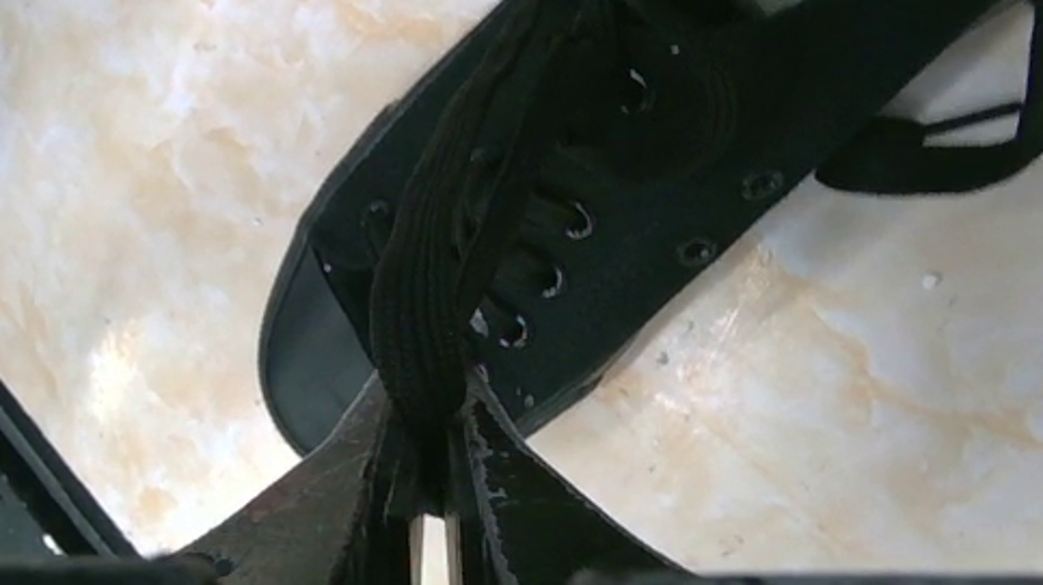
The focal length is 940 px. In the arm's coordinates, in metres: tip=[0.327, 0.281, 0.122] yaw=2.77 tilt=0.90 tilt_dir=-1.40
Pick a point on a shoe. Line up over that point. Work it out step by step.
Shoe: at (698, 50)
Where the gripper would land: (600, 310)
Error right in the picture: about 0.024 m
Error up in the picture: about 0.054 m
Picture right, in the arm's axes = (cos(yaw), sin(yaw)) = (cos(2.77), sin(2.77)) = (-0.932, 0.363)
Picture up, in the arm's axes = (-sin(yaw), cos(yaw)) = (-0.363, -0.932)
Move = error right * picture right + error up * picture up = 0.024 * (-0.932, 0.363) + 0.054 * (-0.363, -0.932) = (-0.042, -0.042) m
Target = tip + move = (0.327, 0.281) + (-0.042, -0.042) = (0.285, 0.239) m
Distance to move = sqrt((-0.042)^2 + (-0.042)^2) = 0.059 m
Lined up to begin with (within 0.02 m)? 0.059 >= 0.02, so no
